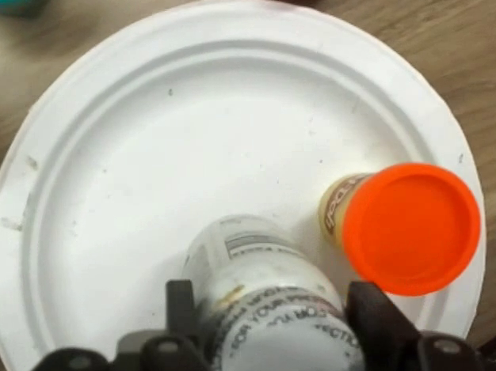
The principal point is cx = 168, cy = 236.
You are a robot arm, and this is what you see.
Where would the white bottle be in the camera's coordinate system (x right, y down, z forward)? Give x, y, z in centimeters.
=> (2.9, 2.8, 14.2)
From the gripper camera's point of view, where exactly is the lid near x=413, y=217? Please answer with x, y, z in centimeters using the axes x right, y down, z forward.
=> (9.1, -0.8, 21.7)
